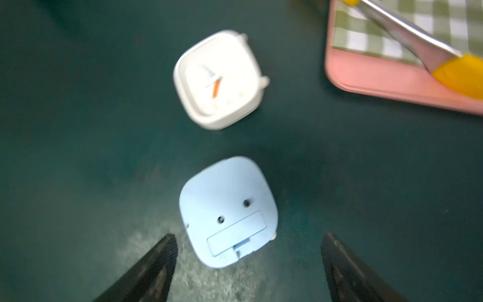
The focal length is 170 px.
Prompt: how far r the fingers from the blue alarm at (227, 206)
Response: 3.2 inches

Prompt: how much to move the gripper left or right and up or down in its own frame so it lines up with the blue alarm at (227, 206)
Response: left: 0.8 inches, down: 1.6 inches

